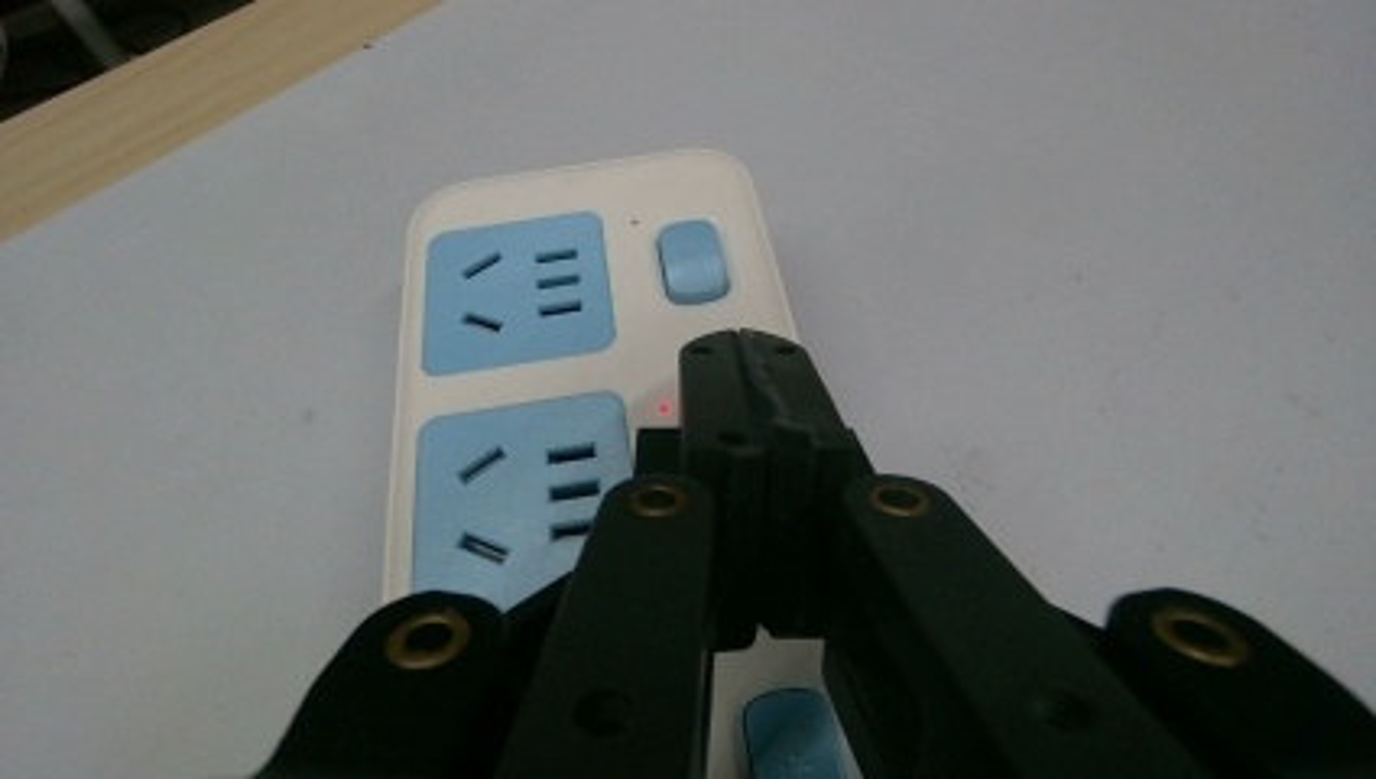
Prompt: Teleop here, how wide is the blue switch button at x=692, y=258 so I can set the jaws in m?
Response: 0.011

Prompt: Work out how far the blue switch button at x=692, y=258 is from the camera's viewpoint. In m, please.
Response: 0.130

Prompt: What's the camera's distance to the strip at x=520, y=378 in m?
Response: 0.121

